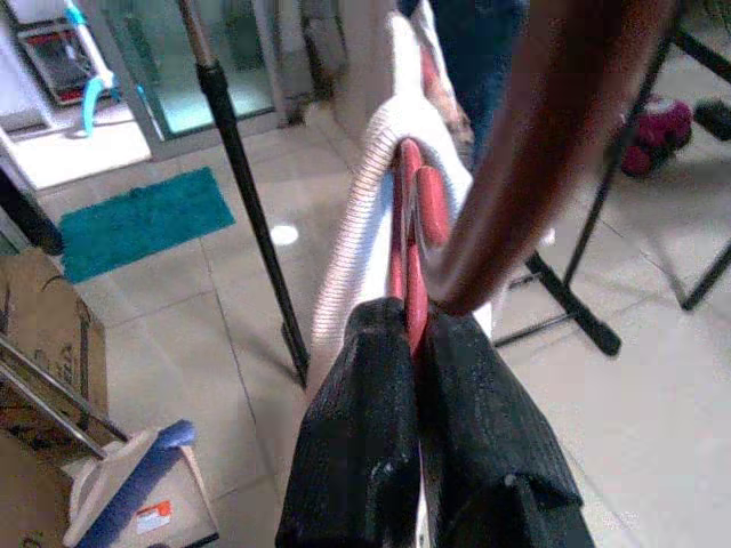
sensor-to-surface at (82,279) distance - 124.5 cm
Distance (the surface at (34,215), the surface at (629,300)) - 153.4 cm
Euclidean the surface at (672,289)–the surface at (82,279) - 149.9 cm
d(the surface at (535,347), the surface at (675,369)) - 28.0 cm
d_depth(the surface at (34,215), the surface at (629,300)) - 17.9 cm
camera proximity the surface at (675,369) vs the surface at (617,528) - the surface at (617,528)
camera-to-surface at (535,347) distance - 99.0 cm
